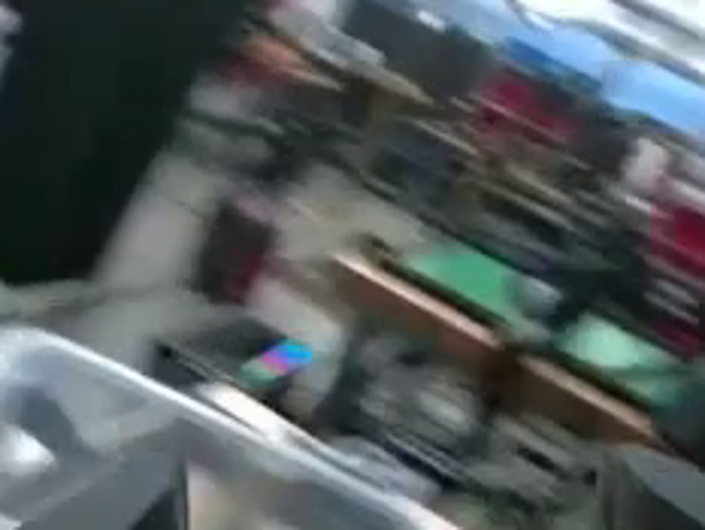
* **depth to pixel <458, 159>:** 4.84 m
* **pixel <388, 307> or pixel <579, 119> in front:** Pixel <388, 307>
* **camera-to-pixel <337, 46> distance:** 4.98 m
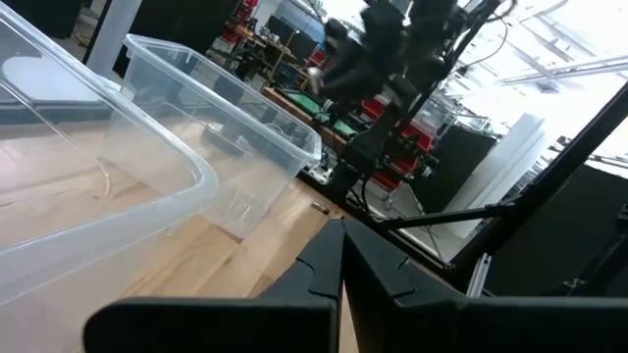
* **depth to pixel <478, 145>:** 3.66 m
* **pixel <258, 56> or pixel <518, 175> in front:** Pixel <518, 175>
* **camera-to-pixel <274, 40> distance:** 4.77 m
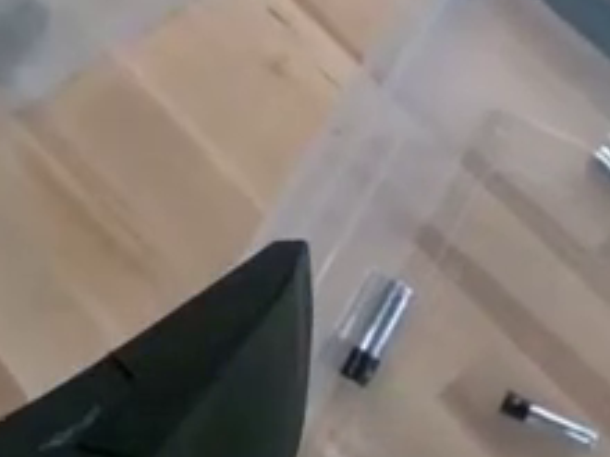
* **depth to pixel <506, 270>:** 0.43 m
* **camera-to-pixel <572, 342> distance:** 0.42 m
